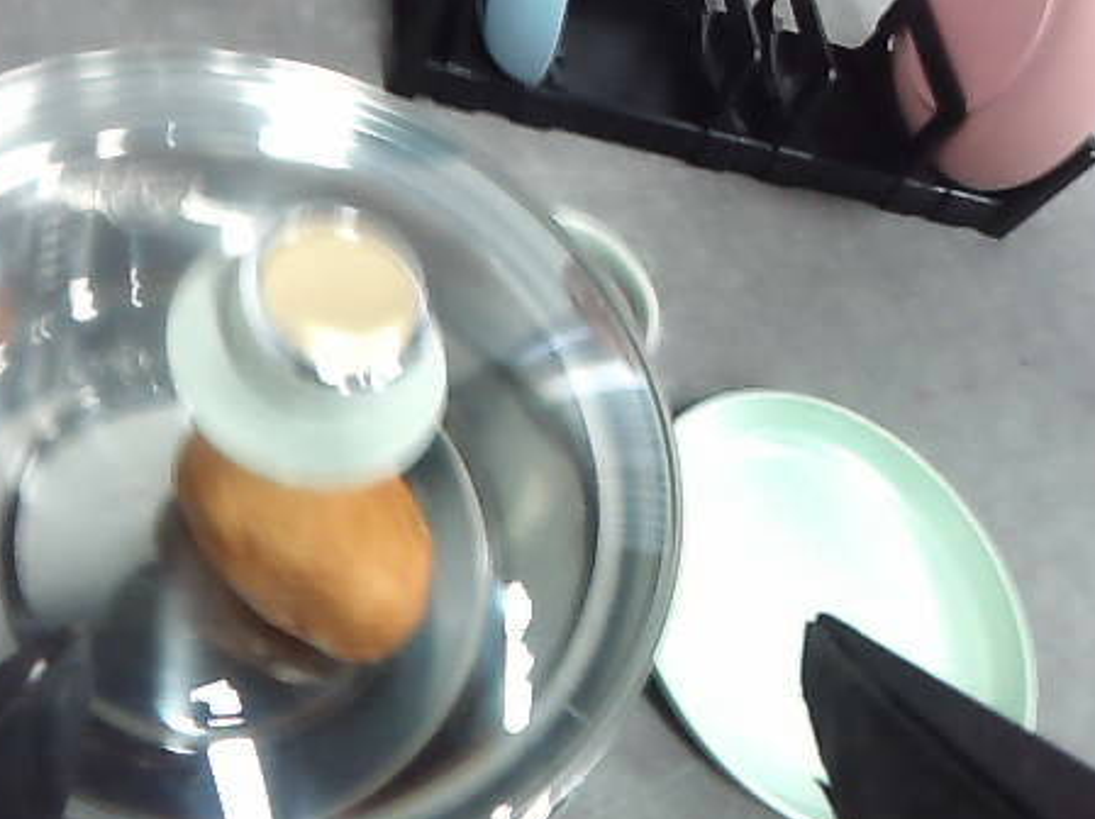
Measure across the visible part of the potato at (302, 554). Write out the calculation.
Actual size ≈ 7.6 cm
Edges: (189, 530), (428, 582)
Size in pixels = √((428 − 189)² + (582 − 530)²) = 245 px
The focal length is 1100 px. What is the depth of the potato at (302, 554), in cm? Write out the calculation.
Depth = focal length × actual size / size in pixels = 1100 × 7.6 / 245 = 34.1 cm
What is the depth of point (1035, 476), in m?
0.605
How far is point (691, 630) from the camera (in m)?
0.478
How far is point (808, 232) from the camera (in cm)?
64.3
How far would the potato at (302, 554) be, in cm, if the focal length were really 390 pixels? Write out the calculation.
Depth = focal length × actual size / size in pixels = 390 × 7.6 / 245 = 12.1 cm
